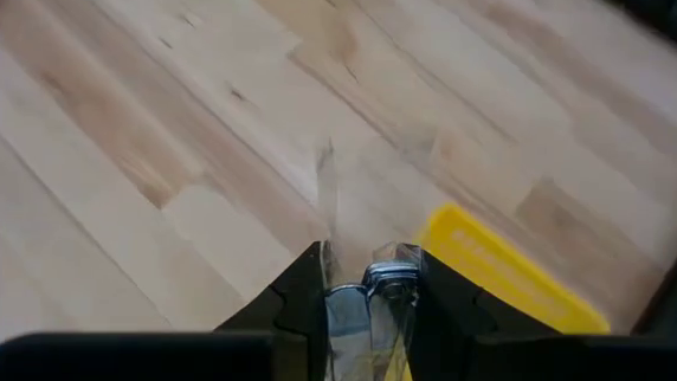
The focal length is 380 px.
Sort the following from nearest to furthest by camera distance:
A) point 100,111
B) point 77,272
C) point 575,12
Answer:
point 77,272
point 100,111
point 575,12

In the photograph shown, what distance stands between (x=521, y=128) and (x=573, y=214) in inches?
3.00

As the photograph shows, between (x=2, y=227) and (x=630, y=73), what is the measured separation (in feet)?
1.647

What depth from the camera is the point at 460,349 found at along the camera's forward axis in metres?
0.063

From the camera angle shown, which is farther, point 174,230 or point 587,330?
point 174,230

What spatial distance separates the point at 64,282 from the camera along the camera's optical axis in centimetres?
25.0

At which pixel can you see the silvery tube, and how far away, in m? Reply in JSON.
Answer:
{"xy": [360, 312], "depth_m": 0.087}

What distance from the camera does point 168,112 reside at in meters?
0.292

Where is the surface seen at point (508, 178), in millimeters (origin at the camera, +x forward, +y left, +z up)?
(295, -129, 9)

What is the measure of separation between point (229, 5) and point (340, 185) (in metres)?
0.186

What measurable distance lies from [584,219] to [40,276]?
38.7 cm

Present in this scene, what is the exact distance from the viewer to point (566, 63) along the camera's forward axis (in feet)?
1.082

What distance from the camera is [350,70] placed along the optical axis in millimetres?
314

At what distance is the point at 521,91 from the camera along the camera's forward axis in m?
0.319

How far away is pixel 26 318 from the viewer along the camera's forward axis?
0.241 meters

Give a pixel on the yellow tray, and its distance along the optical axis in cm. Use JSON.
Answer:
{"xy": [504, 270], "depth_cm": 23.0}

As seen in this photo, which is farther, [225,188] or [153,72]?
[153,72]

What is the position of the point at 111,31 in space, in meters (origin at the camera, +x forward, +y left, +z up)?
(0.310, 0.188, 0.132)

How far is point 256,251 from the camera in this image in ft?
0.872
